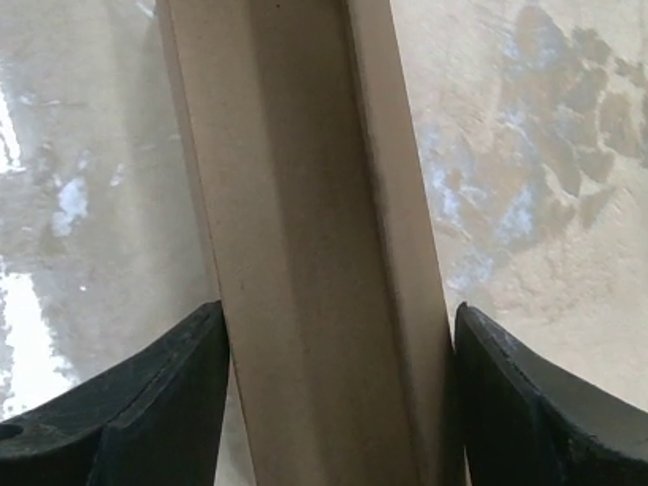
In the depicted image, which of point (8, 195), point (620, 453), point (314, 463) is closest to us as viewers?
point (620, 453)

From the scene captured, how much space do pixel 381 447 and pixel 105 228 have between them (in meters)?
0.13

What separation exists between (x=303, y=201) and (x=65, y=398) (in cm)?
6.4

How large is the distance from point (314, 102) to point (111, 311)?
0.390 feet

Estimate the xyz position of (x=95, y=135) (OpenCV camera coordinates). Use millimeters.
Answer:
(-79, -37, 219)

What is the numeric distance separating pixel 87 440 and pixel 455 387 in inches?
3.38

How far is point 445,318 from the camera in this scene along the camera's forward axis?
13.7 centimetres

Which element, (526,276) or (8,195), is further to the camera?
(526,276)

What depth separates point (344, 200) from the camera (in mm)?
137

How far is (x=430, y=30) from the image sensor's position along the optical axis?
0.25 meters

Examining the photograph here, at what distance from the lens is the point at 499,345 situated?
0.370ft

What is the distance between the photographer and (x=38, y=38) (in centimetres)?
21.7

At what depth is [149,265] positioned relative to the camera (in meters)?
0.22

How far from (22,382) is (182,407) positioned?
0.13 metres

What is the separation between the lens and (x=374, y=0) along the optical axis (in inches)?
5.27

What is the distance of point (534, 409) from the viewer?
0.286 ft

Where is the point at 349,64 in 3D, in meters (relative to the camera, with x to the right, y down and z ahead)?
(0.006, -0.039, 0.136)

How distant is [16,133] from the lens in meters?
0.21

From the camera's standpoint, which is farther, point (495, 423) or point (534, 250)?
point (534, 250)

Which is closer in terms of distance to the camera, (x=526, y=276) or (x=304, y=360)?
(x=304, y=360)

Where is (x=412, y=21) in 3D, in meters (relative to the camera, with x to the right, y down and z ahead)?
(0.036, -0.089, 0.248)

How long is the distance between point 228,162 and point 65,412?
0.07m

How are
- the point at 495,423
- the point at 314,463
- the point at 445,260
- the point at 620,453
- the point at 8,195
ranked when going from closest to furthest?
the point at 620,453
the point at 495,423
the point at 314,463
the point at 8,195
the point at 445,260
